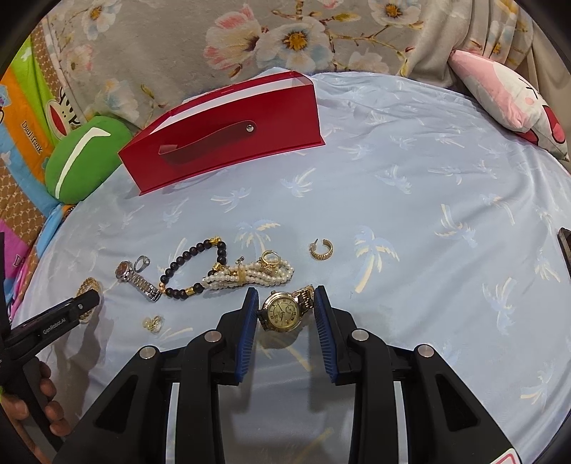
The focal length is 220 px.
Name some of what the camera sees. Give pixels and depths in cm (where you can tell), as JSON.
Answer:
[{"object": "pearl bracelet", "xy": [250, 275]}, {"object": "palm-print cloth", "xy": [428, 214], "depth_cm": 17.3}, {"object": "pink plush", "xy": [507, 104]}, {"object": "gold hoop earring", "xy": [321, 250]}, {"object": "gold watch", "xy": [284, 312], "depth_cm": 11.7}]

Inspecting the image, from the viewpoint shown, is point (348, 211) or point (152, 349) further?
point (348, 211)

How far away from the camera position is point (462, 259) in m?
0.136

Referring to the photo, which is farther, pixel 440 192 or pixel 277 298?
pixel 440 192

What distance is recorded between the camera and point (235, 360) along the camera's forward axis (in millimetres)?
68

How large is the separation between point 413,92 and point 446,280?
0.548 metres

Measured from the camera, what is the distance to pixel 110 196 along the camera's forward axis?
0.377 meters

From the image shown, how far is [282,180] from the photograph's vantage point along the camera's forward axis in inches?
9.85

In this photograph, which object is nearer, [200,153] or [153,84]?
[200,153]

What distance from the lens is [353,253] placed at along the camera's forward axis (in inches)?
6.48

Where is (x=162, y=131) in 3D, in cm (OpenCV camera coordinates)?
(-17.8, -15.4, 25.3)

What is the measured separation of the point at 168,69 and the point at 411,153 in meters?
0.678

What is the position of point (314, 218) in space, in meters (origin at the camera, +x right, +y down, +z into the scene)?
(0.025, -0.019, 0.198)

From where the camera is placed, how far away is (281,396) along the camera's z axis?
0.347 ft

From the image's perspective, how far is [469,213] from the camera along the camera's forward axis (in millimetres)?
161

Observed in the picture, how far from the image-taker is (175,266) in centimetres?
18.8

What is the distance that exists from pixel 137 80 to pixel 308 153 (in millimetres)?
639

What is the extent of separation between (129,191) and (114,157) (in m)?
0.312
